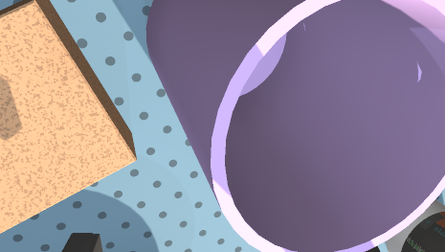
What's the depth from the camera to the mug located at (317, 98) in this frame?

Roughly 16.0 centimetres

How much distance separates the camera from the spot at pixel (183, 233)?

Roughly 22.8 centimetres

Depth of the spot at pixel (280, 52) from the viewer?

Roughly 19.5 centimetres

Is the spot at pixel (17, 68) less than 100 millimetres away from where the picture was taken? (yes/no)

No

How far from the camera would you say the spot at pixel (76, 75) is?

Roughly 14.8 centimetres

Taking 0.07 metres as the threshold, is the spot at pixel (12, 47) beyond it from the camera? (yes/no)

Yes

